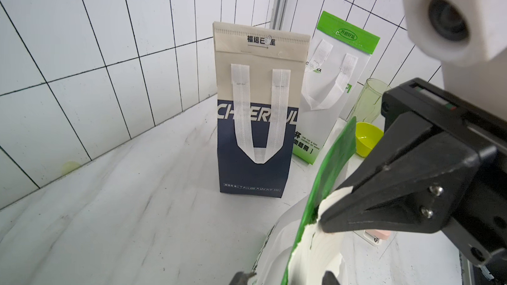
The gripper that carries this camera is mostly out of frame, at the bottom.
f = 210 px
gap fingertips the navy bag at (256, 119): 248 mm
